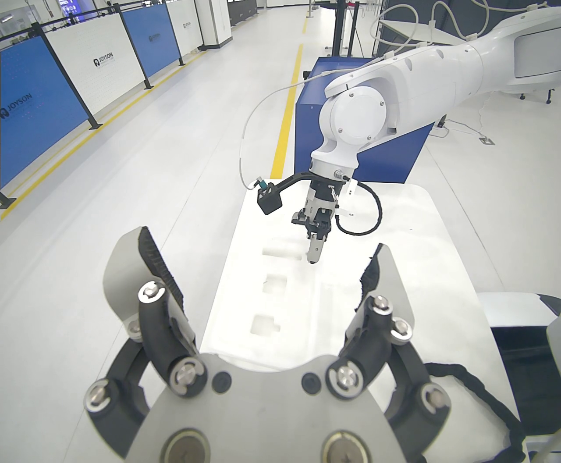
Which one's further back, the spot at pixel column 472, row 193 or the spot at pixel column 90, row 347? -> The spot at pixel column 472, row 193 lies farther out.
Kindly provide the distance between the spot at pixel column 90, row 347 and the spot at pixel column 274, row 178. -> That's roughly 1.58 m.
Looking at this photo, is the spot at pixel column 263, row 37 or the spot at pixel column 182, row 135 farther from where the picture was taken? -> The more distant is the spot at pixel column 263, row 37.
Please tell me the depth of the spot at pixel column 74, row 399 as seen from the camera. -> Approximately 0.86 m.
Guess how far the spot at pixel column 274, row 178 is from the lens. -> The spot at pixel column 274, row 178 sits about 1.73 m away.
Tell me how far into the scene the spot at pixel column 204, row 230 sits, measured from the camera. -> It's about 1.43 m away.
